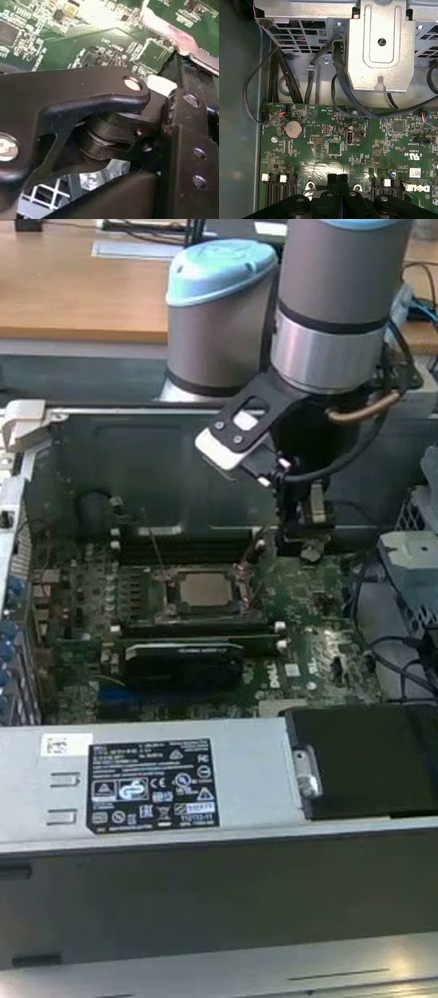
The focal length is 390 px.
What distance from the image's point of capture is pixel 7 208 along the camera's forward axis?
0.075 meters

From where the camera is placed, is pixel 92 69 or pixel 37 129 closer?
pixel 37 129

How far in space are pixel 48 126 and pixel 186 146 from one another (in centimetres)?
3.2

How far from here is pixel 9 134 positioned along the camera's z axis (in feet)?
0.251

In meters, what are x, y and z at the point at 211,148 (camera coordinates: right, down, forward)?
(0.026, 0.010, 0.096)

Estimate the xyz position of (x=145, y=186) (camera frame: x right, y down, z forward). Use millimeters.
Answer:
(8, 16, 83)

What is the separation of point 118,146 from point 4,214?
0.165ft

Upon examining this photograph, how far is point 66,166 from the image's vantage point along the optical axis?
0.105 meters

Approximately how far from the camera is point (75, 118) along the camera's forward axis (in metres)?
0.101

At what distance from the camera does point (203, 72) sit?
0.500 ft

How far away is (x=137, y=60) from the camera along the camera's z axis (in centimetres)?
21.3

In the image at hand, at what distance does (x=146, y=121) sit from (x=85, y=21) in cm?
10.1

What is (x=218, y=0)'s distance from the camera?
0.190 m

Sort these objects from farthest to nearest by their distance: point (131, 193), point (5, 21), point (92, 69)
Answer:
1. point (5, 21)
2. point (92, 69)
3. point (131, 193)

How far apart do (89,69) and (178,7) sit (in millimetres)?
98

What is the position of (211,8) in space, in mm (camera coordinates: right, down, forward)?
(52, -51, 193)

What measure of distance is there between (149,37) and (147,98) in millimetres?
93

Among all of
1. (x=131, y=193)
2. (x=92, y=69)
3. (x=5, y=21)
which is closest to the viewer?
(x=131, y=193)

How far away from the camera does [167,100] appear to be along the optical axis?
0.127 m

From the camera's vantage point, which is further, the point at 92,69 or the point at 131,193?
the point at 92,69

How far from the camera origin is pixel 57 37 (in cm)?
20.9

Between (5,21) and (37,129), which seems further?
(5,21)
